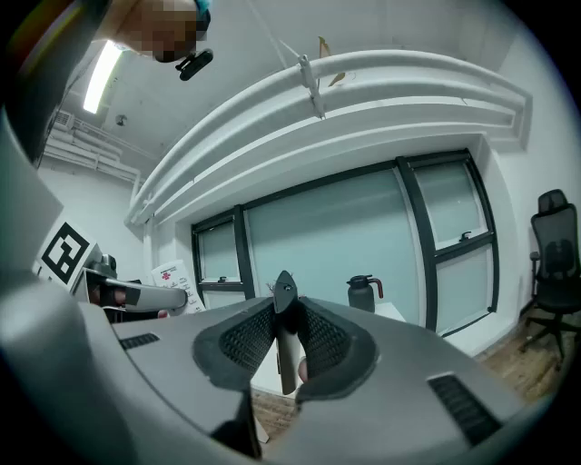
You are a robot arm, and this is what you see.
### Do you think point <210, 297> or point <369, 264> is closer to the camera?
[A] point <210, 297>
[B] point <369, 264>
B

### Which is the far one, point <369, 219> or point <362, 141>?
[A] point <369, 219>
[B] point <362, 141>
A

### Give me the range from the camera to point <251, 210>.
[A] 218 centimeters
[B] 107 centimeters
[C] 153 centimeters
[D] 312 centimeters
C

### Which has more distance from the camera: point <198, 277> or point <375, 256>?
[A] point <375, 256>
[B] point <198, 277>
B

